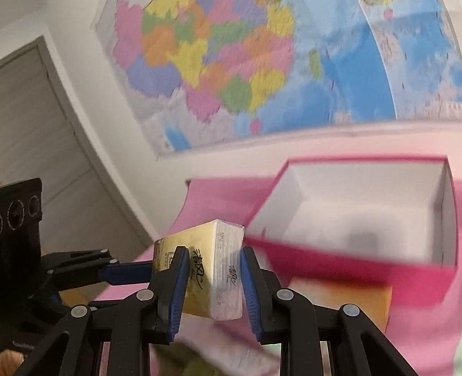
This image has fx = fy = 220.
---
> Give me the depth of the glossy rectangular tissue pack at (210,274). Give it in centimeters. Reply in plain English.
10.6cm.
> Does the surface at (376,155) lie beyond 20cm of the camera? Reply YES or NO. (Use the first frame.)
YES.
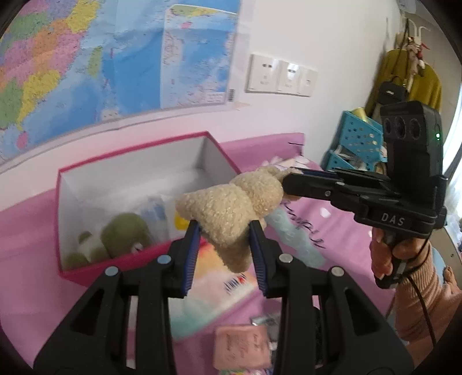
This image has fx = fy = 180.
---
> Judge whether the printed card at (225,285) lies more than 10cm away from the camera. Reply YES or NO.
YES.
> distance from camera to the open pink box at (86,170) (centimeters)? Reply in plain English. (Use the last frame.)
About 22.7cm from the camera.
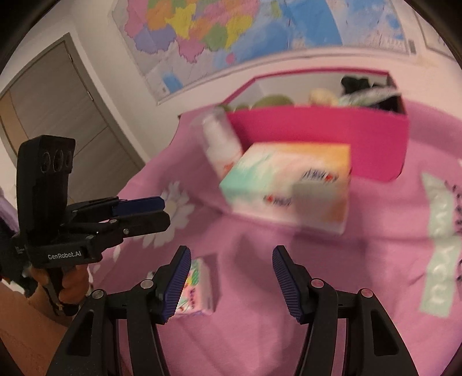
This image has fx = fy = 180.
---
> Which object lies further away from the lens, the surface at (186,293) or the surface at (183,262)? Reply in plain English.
I'd go with the surface at (186,293).
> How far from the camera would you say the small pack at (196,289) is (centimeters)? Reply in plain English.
I'd estimate 13.3cm.
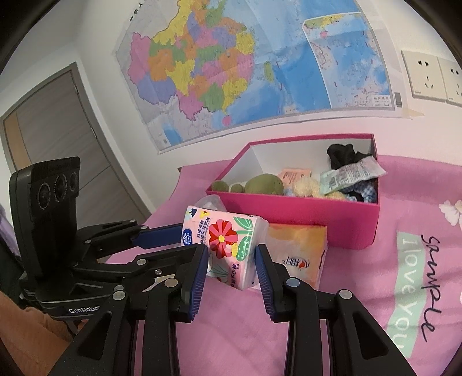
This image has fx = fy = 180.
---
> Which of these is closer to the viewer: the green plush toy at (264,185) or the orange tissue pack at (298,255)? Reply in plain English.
The orange tissue pack is nearer the lens.
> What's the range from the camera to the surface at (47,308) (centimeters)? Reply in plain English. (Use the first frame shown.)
Approximately 9.0cm.
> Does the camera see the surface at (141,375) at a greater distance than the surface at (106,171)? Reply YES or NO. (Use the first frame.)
NO.
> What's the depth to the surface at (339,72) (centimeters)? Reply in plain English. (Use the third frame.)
The camera is 20.0cm from the surface at (339,72).
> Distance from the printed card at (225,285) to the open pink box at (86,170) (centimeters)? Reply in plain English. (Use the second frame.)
My estimate is 26.9cm.
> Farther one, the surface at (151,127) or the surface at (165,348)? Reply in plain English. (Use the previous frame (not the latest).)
The farther one is the surface at (151,127).
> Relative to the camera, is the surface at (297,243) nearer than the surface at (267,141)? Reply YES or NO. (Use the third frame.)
YES.
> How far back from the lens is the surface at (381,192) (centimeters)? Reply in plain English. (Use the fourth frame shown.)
I'd estimate 24.1cm.
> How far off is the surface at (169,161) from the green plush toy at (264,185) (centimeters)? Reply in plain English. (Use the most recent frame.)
Close to 63.4cm.
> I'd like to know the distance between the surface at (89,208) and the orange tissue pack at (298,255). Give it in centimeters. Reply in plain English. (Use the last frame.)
Roughly 146.9cm.
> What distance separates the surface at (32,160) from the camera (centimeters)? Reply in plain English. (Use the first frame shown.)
The surface at (32,160) sits about 93.8cm away.
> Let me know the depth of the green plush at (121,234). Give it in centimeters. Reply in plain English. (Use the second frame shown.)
Somewhere near 16.9cm.
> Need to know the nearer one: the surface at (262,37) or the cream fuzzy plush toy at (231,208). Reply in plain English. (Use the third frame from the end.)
the cream fuzzy plush toy at (231,208)
